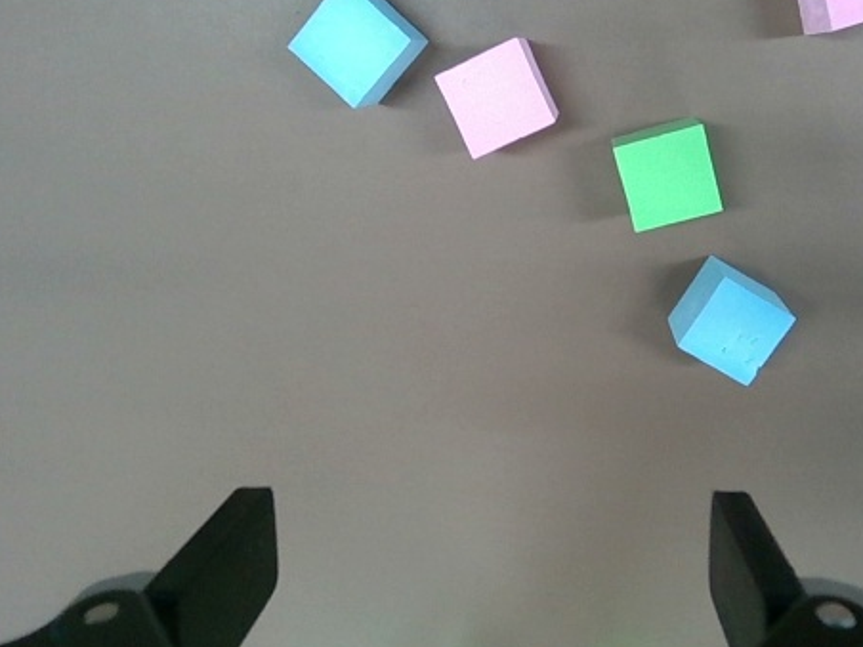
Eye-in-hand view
Prompt: Does the green block located at column 667, row 170 have to shift right or left so it's in the horizontal middle of the photo?
Response: left

Prompt: From what you can see, is the green block located at column 667, row 170 too wide to fit between fingers opened to 30 millimetres? True or false?
Response: true

